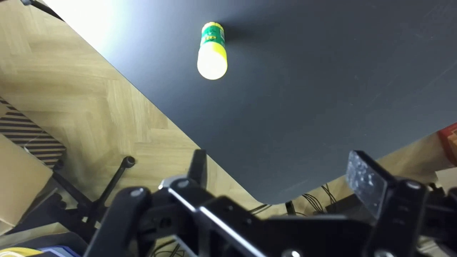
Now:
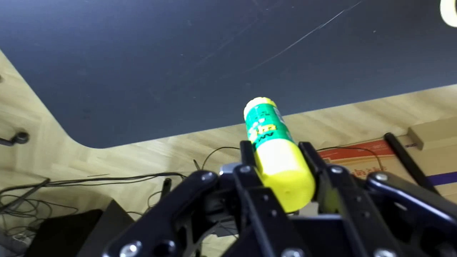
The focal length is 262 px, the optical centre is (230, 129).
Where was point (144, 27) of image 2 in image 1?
[317, 95]
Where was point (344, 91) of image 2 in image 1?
out of view
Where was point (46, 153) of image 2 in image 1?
hidden
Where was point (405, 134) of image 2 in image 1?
out of view
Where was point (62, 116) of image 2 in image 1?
[251, 186]
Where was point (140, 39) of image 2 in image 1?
[314, 106]
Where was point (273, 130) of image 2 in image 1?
out of view
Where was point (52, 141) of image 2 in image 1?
hidden
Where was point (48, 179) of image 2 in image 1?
hidden
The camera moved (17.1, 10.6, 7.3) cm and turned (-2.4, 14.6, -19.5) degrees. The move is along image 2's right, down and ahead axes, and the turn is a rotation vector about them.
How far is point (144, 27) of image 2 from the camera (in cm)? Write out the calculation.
In image 1: (317, 95)
Lens distortion: small
Without the rotation = (317, 95) rotated by (2.4, -14.6, 19.5) degrees = (256, 105)
Parallax in x = 256 - 144 = 112 px
Pixels from centre = 256 - 230 = 26 px
Depth = (focal length * move right - pixels from centre * move ahead) / parallax = (262 * 17.1 - 26 * 7.3) / 112 = (4480.2 - 189.8) / 112 = 4290.4 / 112 = 38.3 cm
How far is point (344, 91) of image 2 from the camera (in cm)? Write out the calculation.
In image 1: out of view, so can't triangulate
Depth: about 45.8 cm
